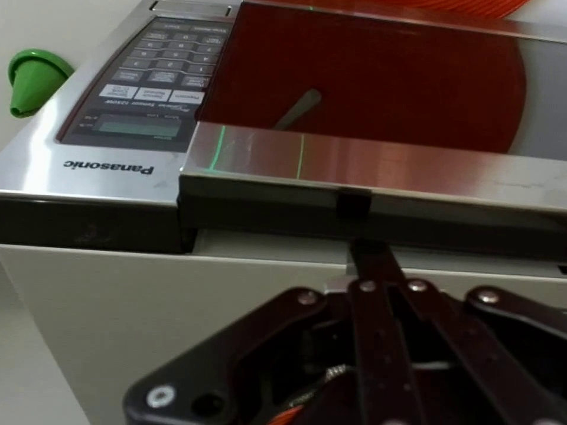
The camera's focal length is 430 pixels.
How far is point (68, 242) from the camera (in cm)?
19.4
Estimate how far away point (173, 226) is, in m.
0.188
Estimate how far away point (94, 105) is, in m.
0.236
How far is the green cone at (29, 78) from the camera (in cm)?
43.0
